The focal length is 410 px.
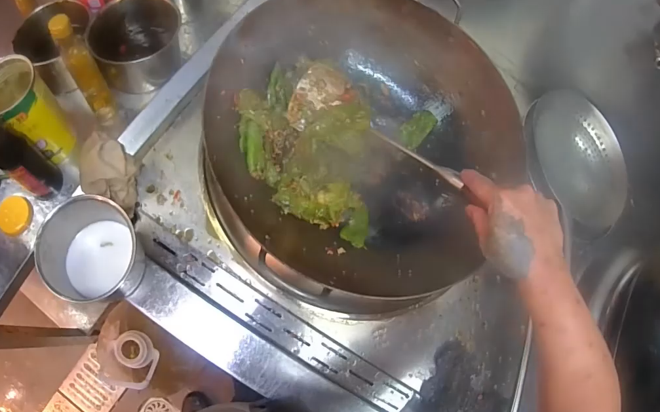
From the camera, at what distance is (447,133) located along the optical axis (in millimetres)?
712

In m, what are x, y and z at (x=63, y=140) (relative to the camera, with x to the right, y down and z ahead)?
(-0.436, -0.113, 0.561)

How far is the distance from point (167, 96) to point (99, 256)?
0.297 metres

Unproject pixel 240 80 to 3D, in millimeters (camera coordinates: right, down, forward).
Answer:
(-130, -191, 584)

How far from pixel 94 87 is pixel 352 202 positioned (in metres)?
0.456

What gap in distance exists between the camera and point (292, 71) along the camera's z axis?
652 millimetres

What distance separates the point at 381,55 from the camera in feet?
2.293

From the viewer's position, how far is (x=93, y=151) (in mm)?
532

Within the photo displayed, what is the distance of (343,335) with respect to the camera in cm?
62.8

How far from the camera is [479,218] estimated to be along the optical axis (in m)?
0.433

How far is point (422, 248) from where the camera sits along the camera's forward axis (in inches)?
24.24

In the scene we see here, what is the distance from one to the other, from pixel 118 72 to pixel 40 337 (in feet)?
2.410

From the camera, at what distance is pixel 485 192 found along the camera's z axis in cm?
39.6

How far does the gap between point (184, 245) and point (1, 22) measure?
0.690 meters

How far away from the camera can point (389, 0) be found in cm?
64.3

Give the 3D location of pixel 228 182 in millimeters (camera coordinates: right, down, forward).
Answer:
(-132, -31, 516)

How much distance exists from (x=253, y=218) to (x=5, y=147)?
0.357 metres
